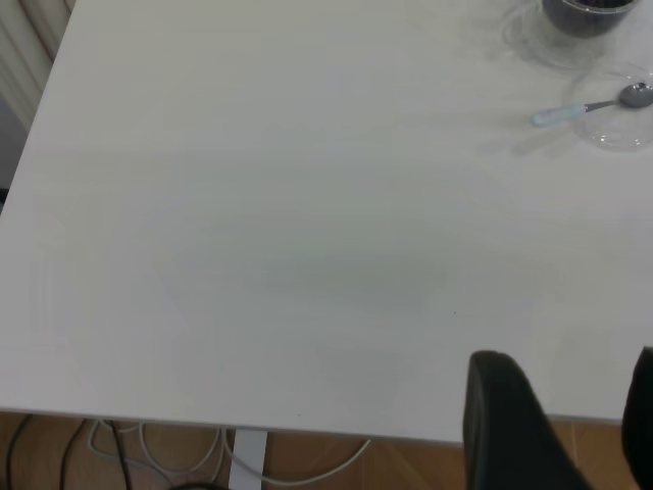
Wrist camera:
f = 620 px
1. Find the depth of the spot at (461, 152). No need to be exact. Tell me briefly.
Around 21 inches.
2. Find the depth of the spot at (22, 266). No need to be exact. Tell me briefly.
Around 20 inches.
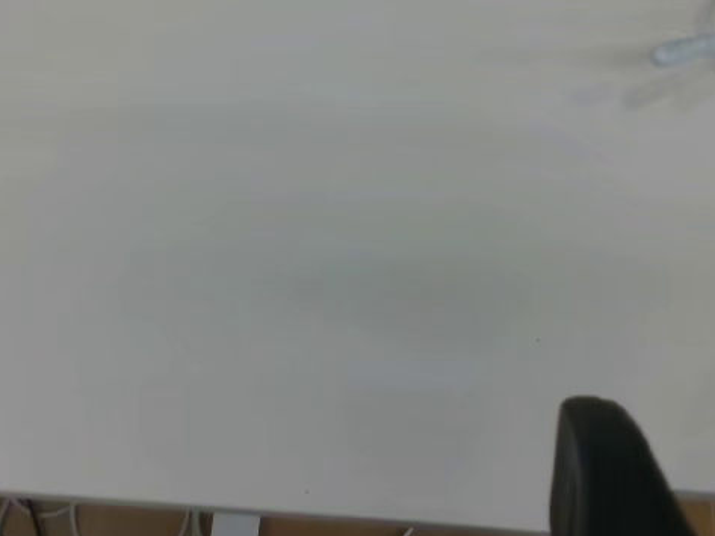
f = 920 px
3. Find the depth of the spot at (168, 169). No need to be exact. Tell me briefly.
Around 21 inches.
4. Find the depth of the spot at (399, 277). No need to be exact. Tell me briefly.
Around 20 inches.
